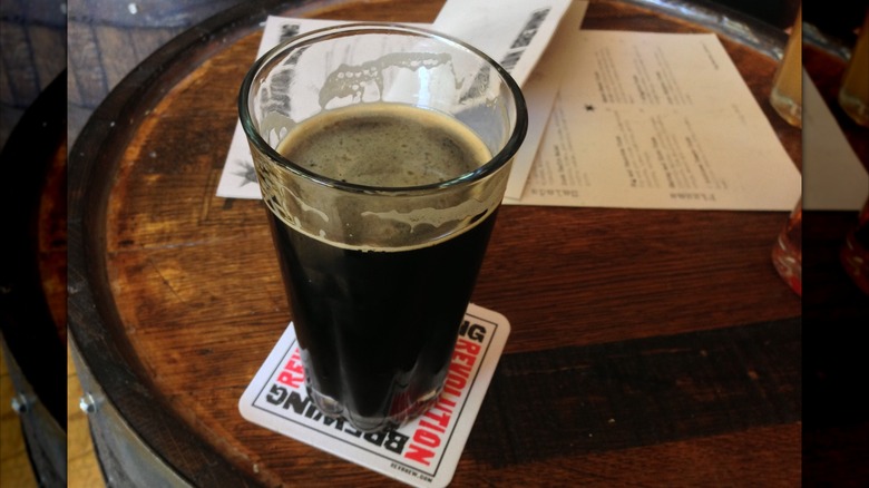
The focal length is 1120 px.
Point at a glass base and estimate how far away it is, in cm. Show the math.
Position in the image: (372, 421)
Edge pixels: (314, 406), (436, 402)
Size in pixels = √((436 - 314)² + (406 - 402)²) = 122 px
Actual size ≈ 4.8 cm
Depth = focal length × actual size / size in pixels = 1120 × 4.8 / 122 = 44.1 cm
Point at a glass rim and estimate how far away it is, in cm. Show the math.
Position in the image: (381, 189)
Edge pixels: (238, 94), (526, 127)
Size in pixels = √((526 - 238)² + (127 - 94)²) = 290 px
Actual size ≈ 9.4 cm
Depth = focal length × actual size / size in pixels = 1120 × 9.4 / 290 = 36.3 cm
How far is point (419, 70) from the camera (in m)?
0.43
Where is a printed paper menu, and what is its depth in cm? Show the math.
Position in the image: (656, 130)
Edge pixels: (552, 113), (792, 162)
Size in pixels = √((792 - 552)² + (162 - 113)²) = 245 px
Actual size ≈ 13.3 cm
Depth = focal length × actual size / size in pixels = 1120 × 13.3 / 245 = 60.8 cm
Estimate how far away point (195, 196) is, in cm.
53.8
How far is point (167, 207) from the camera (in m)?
0.53
